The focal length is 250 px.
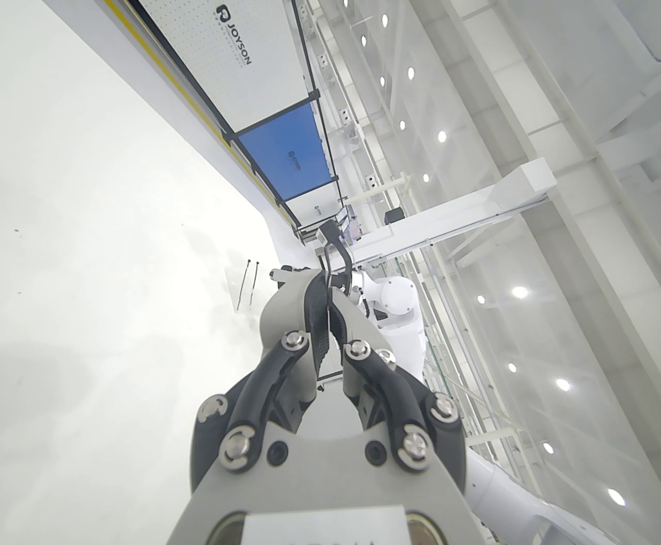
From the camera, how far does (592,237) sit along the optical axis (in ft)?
7.14

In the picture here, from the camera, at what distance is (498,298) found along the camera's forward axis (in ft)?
12.41

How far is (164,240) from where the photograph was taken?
32.2 centimetres

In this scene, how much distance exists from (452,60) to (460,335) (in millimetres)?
4610

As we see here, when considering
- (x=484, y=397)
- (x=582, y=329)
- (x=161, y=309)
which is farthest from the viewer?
(x=484, y=397)

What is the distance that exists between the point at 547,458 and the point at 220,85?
621.2 centimetres

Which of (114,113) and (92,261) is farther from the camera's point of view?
(114,113)

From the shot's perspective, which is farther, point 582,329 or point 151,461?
point 582,329

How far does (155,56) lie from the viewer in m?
1.44

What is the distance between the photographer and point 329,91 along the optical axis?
15.812 feet

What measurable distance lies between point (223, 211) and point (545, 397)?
4.71 meters

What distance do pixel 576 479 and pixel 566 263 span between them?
307.2 centimetres

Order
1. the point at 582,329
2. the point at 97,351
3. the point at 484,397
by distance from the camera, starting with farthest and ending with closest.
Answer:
the point at 484,397, the point at 582,329, the point at 97,351

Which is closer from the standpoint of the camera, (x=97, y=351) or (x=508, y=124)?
(x=97, y=351)

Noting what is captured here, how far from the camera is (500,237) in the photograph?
135.03 inches

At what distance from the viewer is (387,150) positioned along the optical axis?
5.08 meters

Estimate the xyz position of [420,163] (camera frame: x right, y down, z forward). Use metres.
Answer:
(1.865, -2.465, 4.593)

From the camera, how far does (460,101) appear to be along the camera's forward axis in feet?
10.62

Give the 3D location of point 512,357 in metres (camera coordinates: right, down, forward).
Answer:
(3.053, 1.153, 3.805)

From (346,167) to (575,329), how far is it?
15.182 ft

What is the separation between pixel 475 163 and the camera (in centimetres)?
335.0

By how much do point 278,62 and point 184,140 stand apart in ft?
6.22

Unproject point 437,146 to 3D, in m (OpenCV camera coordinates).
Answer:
(1.898, -2.419, 3.955)
